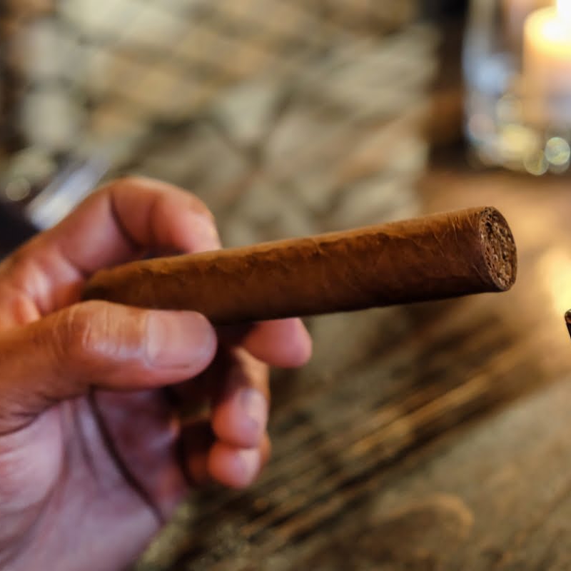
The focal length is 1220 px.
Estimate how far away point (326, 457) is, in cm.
41.2
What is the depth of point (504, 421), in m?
0.421
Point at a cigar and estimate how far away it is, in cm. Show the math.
Pixel: (326, 273)
Edges: (83, 296), (514, 252)
Apparent size = sqrt((514 - 83)^2 + (296 - 252)^2) = 433 px
Actual size: about 10.8 cm
Distance from the camera = focal length * actual size / apparent size = 1220 * 10.8 / 433 = 30.4 cm
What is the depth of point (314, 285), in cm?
30.6
